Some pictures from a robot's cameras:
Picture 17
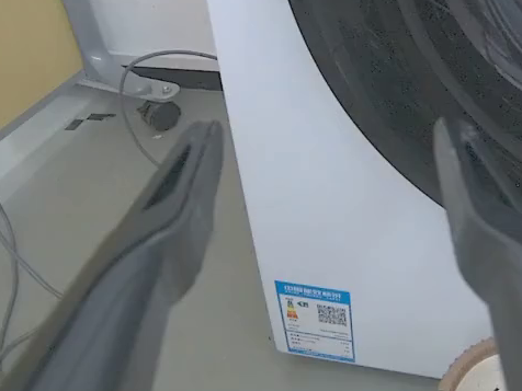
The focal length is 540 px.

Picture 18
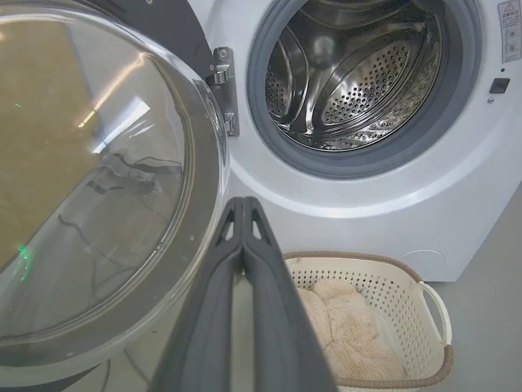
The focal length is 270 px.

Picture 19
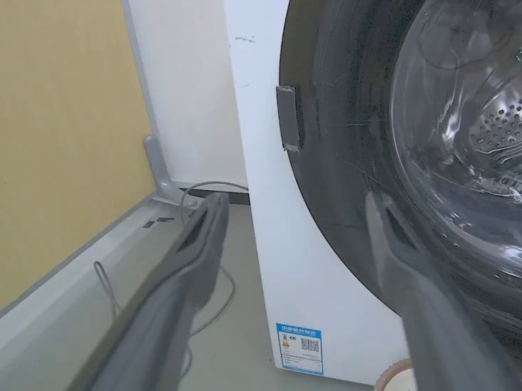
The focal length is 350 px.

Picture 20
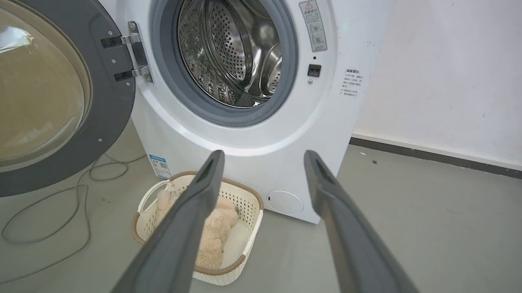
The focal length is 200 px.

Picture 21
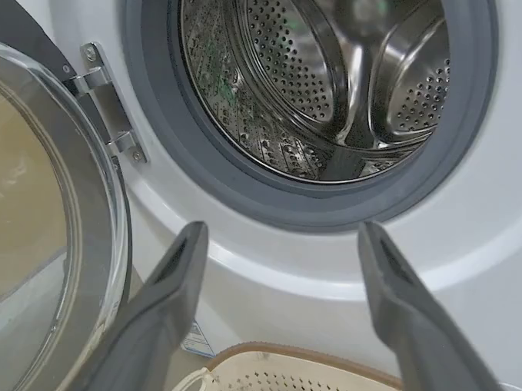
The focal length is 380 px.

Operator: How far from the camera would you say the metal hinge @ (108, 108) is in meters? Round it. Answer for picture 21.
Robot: Looks like 0.43 metres.
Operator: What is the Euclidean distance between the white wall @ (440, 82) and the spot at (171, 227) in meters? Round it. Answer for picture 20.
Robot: About 0.98 metres apart.
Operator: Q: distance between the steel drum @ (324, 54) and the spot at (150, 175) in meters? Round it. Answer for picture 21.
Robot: They're about 0.39 metres apart.
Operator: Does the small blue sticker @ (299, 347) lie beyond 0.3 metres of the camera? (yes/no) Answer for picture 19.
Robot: yes
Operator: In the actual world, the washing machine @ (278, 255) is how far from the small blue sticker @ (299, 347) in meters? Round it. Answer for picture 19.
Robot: 0.18 metres or so.
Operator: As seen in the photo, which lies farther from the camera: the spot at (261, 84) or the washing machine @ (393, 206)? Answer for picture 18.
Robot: The washing machine @ (393, 206), I'd say.
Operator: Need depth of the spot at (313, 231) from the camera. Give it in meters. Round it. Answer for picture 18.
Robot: Somewhere near 0.56 metres.
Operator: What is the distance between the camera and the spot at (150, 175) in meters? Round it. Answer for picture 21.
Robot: Somewhere near 0.48 metres.
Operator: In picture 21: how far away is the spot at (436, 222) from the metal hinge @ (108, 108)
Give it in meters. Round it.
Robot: They're about 0.36 metres apart.
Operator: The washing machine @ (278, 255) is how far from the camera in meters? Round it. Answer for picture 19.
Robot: About 0.46 metres from the camera.
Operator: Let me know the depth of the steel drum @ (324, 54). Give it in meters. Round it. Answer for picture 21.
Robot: Roughly 0.67 metres.
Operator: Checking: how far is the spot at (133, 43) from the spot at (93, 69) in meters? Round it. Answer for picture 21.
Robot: ~0.07 metres
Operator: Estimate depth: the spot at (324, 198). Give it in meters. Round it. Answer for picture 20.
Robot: About 0.08 metres.
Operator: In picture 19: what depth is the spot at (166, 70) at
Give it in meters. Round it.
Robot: About 0.98 metres from the camera.
